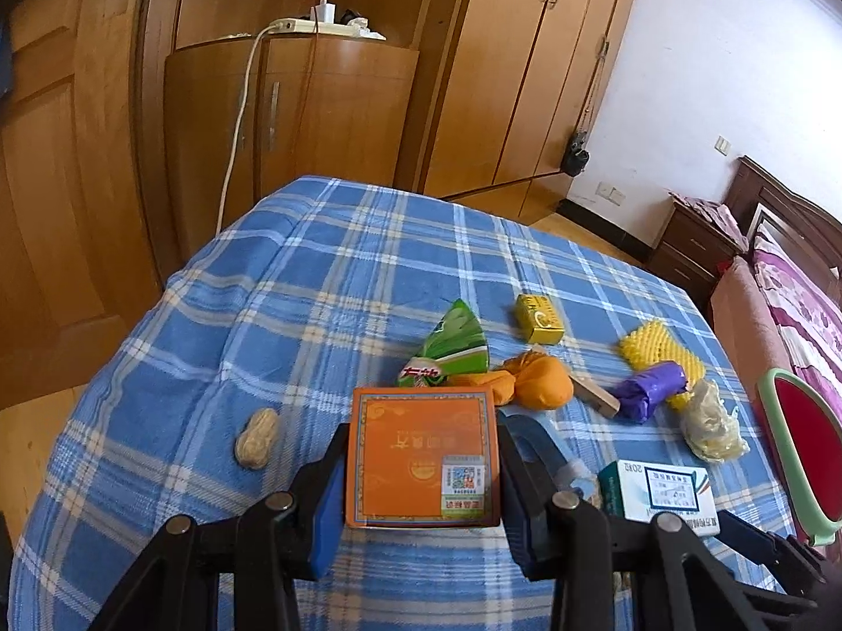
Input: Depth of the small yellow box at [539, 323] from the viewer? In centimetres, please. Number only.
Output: 24.8
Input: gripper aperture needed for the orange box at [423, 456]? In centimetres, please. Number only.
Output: 4.3
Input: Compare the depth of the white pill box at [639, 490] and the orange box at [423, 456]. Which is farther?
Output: white pill box
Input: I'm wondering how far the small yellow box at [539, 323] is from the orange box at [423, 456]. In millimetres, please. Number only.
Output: 178
